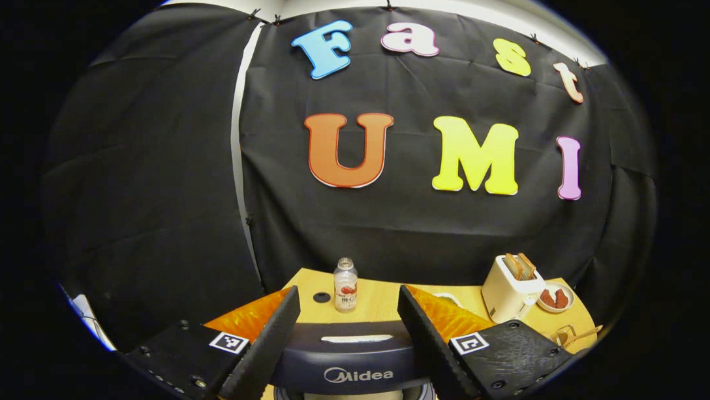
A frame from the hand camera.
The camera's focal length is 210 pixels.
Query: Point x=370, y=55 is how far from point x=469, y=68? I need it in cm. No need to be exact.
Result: 36 cm.
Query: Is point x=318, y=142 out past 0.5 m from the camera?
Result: Yes.
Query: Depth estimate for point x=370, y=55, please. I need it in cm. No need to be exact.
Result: 58 cm.
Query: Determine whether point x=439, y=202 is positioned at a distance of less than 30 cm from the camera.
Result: No.
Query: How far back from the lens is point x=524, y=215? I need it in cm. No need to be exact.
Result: 58 cm.
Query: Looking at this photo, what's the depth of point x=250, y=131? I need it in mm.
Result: 695 mm.
